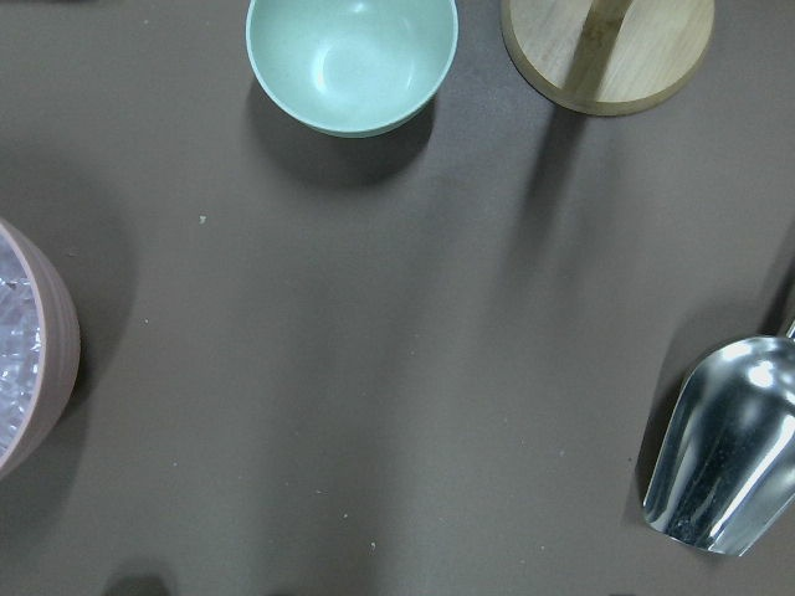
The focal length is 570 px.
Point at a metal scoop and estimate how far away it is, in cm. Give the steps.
Position in the image: (722, 484)
Opposite edges: (703, 547), (772, 336)
Size in the image = sqrt((772 - 703)**2 + (547 - 336)**2) = 222 px
Real size ~ 14.2 cm
Depth = focal length * real size / size in the image = 570 * 14.2 / 222 = 36.5 cm
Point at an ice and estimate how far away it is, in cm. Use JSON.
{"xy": [20, 338], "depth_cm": 33.9}
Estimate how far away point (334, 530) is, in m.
0.390
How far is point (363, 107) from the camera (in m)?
0.405
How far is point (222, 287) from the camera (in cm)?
40.7
